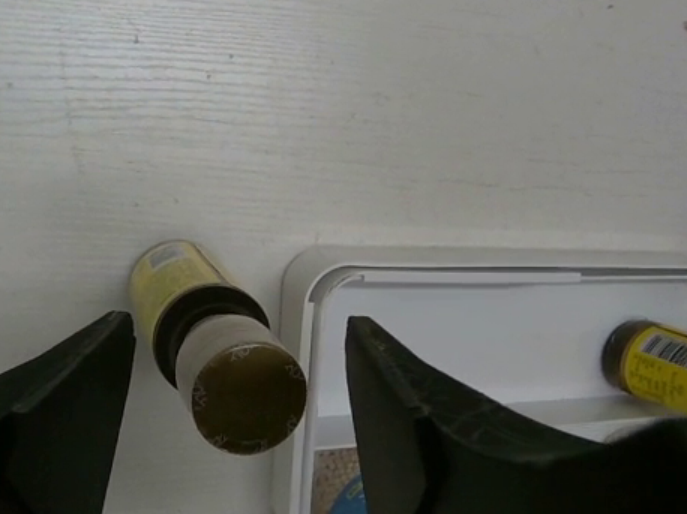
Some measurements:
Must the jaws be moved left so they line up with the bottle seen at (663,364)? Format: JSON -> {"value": false}
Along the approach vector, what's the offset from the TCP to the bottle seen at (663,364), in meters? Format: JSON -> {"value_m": 0.072}
